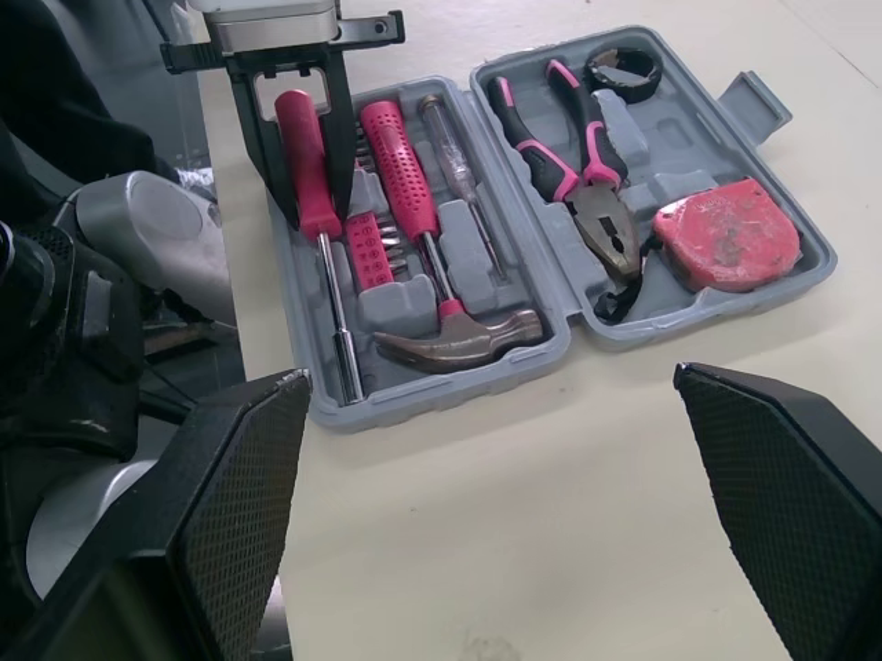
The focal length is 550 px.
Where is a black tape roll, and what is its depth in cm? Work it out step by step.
Position in the image: (631, 61)
Edges: (587, 59), (658, 85)
Size in pixels = sqrt((658 - 587)^2 + (85 - 59)^2) = 76 px
True size: about 4.6 cm
Distance = focal length * true size / size in pixels = 550 * 4.6 / 76 = 33.3 cm
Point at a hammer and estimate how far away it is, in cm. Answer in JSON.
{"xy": [466, 344], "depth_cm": 24.0}
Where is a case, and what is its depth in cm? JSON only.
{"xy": [684, 143], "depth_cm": 29.9}
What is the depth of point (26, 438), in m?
0.271
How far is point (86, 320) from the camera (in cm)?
30.4
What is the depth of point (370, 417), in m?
0.226
